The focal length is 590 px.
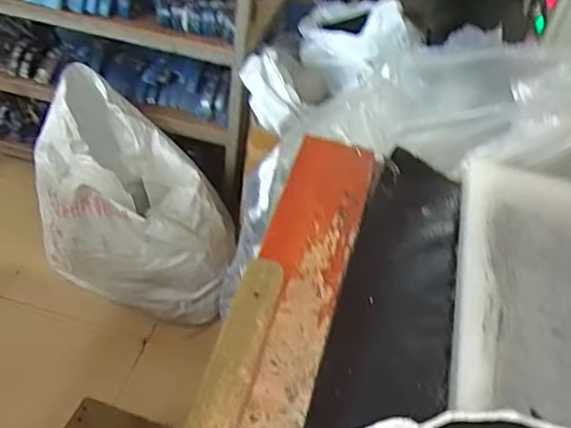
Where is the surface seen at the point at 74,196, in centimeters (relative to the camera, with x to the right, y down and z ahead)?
(-50.5, -4.2, 141.1)

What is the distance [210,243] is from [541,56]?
1.030 metres

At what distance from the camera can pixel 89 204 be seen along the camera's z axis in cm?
143.6

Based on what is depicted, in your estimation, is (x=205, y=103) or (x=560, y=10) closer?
(x=560, y=10)

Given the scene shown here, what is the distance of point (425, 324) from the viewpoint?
67.0 centimetres

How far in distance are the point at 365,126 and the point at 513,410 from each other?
629mm

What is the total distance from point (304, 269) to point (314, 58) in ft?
3.711

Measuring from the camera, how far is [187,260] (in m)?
1.588

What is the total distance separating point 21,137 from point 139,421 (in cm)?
100.0

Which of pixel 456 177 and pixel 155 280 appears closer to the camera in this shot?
pixel 456 177

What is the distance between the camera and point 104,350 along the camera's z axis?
5.480ft

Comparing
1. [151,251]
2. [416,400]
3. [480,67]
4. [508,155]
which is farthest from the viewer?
[151,251]

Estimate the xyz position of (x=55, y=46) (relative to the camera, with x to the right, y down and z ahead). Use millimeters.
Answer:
(-650, -475, 1665)

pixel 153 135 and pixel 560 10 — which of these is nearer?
pixel 560 10

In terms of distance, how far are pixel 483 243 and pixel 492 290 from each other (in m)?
0.088

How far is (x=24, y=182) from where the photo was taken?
1.851m

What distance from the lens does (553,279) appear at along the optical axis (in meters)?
0.692

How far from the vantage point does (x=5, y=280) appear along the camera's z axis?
5.571 ft

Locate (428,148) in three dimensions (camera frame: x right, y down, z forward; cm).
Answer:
(26.5, -12.1, 109.0)

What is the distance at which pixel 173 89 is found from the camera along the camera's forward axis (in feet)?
5.708

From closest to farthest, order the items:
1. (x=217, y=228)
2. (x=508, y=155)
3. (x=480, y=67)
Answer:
(x=508, y=155), (x=480, y=67), (x=217, y=228)

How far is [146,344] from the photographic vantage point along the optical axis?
1.646m

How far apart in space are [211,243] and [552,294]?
1.135 m
